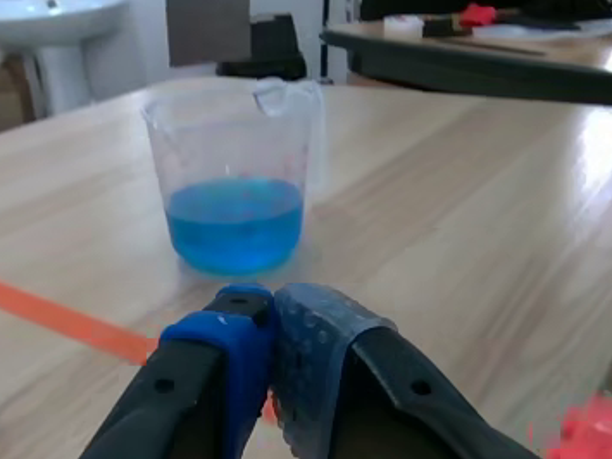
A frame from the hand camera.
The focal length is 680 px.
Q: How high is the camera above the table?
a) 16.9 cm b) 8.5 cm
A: a) 16.9 cm
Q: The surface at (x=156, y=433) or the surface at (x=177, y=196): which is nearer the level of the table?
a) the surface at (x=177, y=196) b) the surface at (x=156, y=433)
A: a) the surface at (x=177, y=196)
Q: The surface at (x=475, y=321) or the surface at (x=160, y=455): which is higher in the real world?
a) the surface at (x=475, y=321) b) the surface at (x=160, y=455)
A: b) the surface at (x=160, y=455)
